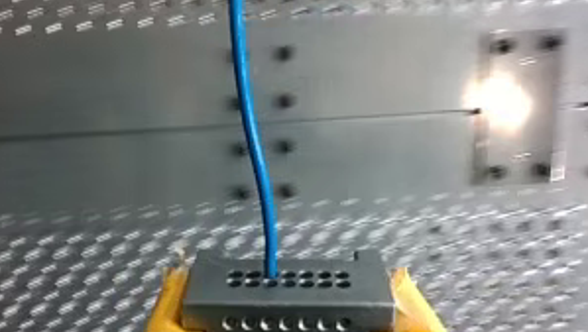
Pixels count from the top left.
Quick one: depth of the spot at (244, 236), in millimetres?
409
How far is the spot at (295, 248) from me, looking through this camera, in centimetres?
41.1
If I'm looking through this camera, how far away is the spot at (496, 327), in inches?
16.5
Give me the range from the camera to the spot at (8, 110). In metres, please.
0.396
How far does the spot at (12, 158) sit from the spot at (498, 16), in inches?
13.1
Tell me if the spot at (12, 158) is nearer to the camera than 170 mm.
No
